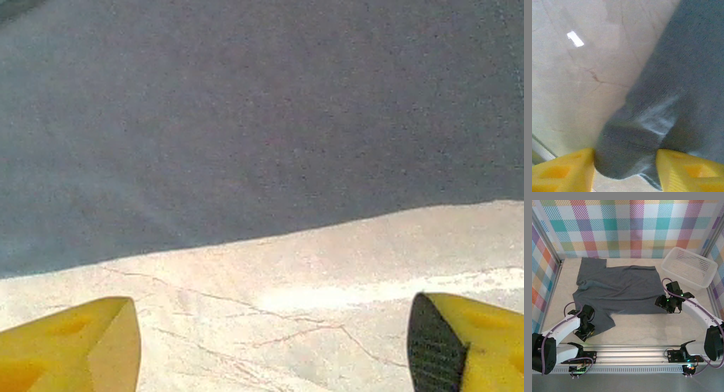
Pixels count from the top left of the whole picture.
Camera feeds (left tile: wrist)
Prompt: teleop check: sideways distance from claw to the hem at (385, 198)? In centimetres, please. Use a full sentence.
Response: The arm's lateral step to align the jaws with the hem at (385, 198) is 3.6 cm to the right.

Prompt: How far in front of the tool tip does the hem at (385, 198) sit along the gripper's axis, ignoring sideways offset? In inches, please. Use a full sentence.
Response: Looking down the gripper's axis, the fingertips are behind the hem at (385, 198) by 3.0 in.

